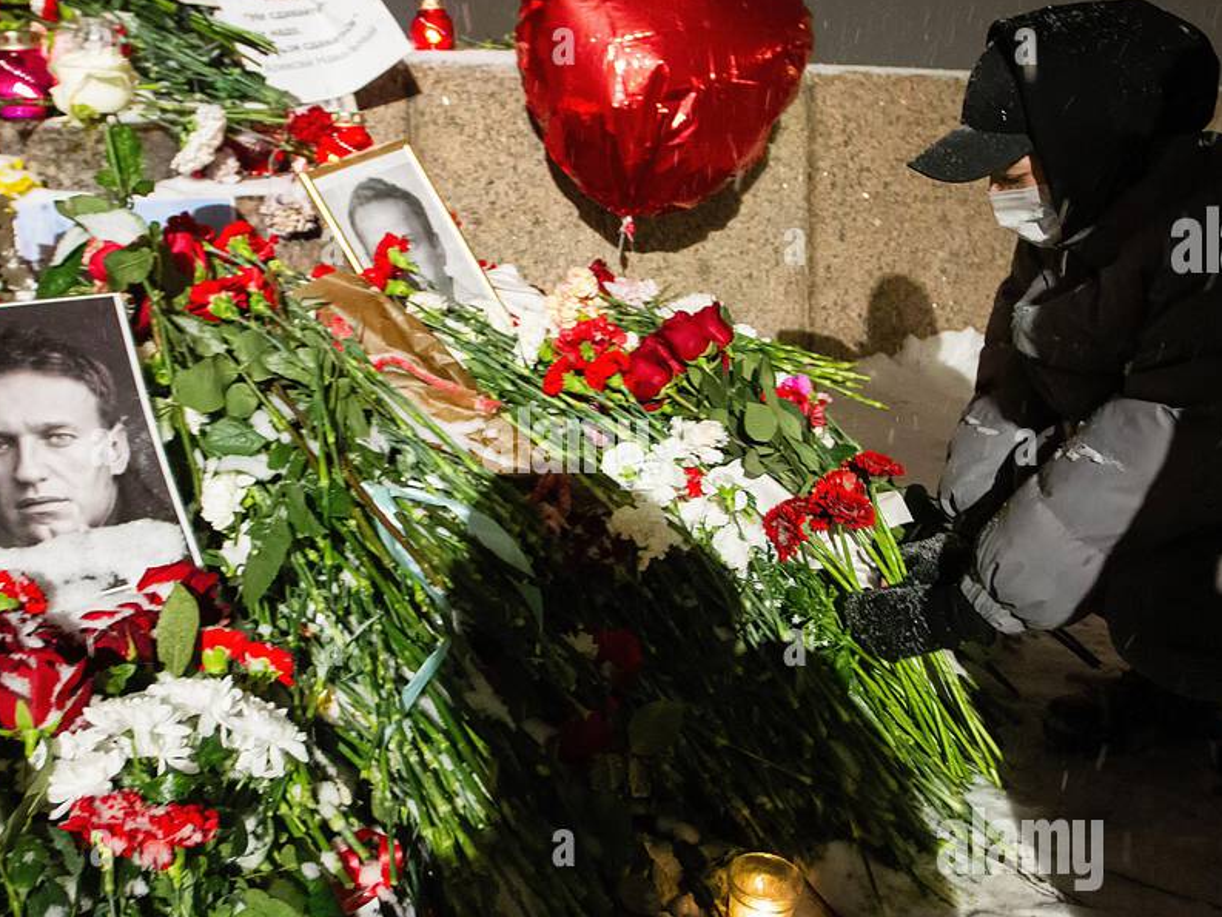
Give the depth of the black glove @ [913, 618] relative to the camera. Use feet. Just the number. 4.2
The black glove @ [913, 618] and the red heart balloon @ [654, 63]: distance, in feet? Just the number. 3.1
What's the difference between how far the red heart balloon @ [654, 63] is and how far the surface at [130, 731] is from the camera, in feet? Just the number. 2.4
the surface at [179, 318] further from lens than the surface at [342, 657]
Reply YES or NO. YES
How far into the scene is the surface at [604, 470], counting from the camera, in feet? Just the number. 4.6
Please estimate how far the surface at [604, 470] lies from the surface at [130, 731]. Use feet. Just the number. 2.0
